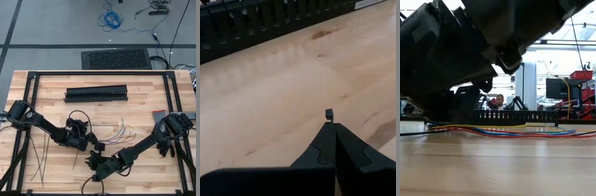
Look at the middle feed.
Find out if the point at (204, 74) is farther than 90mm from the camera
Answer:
Yes.
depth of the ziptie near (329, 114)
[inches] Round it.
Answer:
5
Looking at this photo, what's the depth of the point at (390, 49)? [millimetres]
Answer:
178
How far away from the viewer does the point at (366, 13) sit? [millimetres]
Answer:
240
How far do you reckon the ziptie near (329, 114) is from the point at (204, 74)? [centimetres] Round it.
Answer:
11
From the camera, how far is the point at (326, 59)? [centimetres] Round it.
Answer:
17
